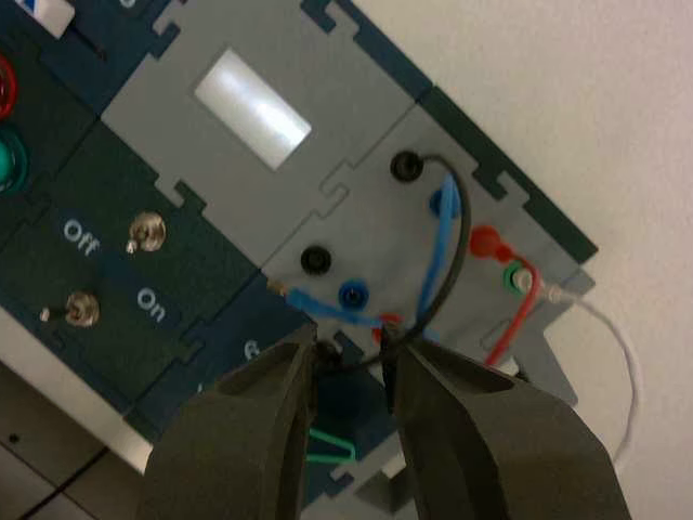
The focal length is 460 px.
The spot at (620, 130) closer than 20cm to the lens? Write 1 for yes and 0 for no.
0
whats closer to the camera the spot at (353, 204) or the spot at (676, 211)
Looks like the spot at (353, 204).
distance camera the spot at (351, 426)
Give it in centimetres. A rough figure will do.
About 22cm.
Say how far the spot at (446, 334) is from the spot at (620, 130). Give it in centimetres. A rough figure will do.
Somewhere around 17cm.
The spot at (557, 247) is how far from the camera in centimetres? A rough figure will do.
It's 20cm away.
